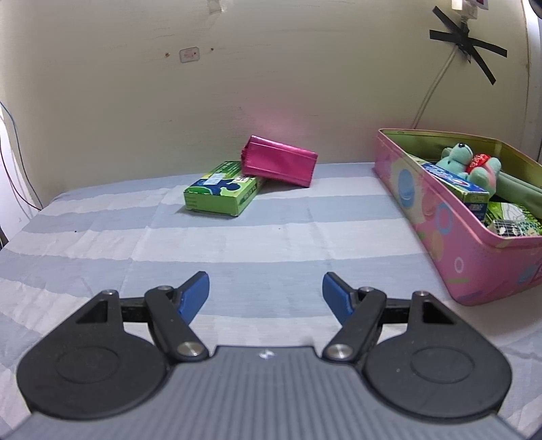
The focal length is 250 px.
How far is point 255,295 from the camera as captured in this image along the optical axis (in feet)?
0.670

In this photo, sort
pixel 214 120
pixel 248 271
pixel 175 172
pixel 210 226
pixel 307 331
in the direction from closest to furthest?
pixel 307 331 → pixel 248 271 → pixel 210 226 → pixel 214 120 → pixel 175 172

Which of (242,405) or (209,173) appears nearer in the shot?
(242,405)

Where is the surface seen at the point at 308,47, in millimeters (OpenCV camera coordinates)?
(69, -264, 326)

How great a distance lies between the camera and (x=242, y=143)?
0.423 m

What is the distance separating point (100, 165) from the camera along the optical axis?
44.8 cm

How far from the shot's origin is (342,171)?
396 millimetres

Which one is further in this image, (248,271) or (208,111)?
(208,111)

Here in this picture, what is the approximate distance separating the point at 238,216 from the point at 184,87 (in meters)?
0.246

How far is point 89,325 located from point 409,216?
304mm

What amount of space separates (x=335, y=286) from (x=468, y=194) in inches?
6.36

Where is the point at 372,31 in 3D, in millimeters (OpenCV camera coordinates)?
(174, -299, 298)

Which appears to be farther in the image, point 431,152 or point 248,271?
point 431,152

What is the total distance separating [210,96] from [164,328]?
0.391 meters

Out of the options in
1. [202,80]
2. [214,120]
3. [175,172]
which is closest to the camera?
[202,80]

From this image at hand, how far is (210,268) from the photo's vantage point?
0.776ft

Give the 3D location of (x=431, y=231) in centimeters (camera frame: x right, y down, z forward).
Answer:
(16.3, 1.4, 20.8)

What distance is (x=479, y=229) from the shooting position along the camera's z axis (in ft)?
0.441

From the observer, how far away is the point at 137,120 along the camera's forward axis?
397mm

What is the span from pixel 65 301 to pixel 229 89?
380 millimetres

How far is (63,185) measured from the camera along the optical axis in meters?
0.473

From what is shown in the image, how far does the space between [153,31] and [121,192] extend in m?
0.298

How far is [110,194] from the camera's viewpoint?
41.7cm
